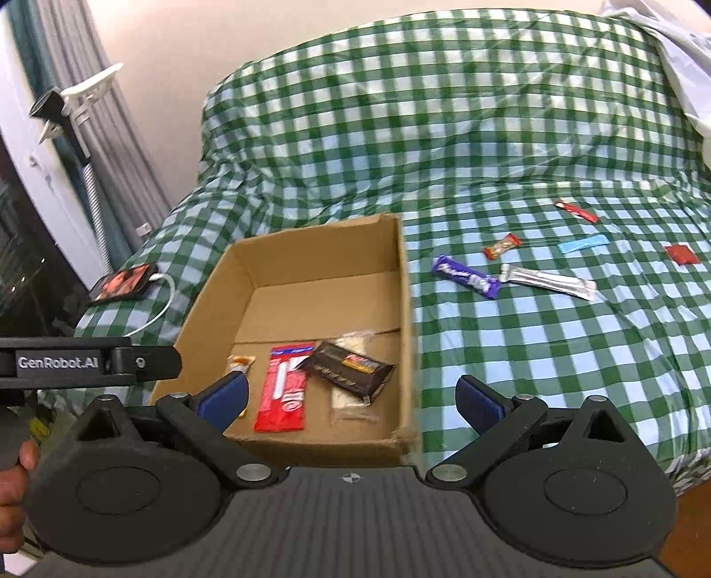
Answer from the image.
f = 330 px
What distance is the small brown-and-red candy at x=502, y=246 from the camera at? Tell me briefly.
53.4 cm.
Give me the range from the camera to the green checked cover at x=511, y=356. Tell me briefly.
The depth is 39.2 cm.
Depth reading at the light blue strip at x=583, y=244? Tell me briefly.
48.9 cm or so.
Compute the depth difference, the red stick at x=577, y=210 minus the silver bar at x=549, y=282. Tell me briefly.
The gap is 10.1 cm.
